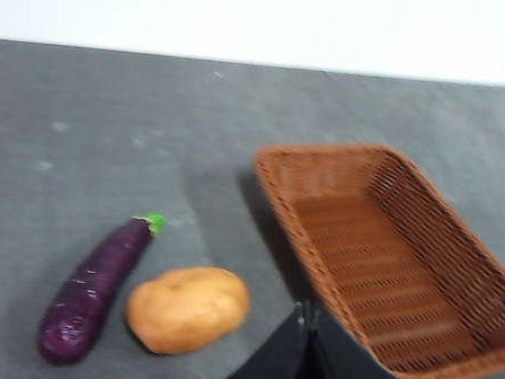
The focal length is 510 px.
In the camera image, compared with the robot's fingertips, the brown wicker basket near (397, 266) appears higher.
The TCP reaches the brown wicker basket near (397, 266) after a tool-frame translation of 91mm to the right, 162mm down and 364mm forward.
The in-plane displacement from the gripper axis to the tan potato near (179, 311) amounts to 91mm to the left and 116mm down.
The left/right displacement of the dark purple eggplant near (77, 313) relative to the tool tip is 159mm to the left.
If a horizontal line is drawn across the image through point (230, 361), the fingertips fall above it.
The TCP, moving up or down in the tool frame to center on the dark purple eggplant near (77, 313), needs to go 112mm down.
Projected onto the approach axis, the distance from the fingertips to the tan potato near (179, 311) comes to 198mm.
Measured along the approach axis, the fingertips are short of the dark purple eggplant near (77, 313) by 191mm.
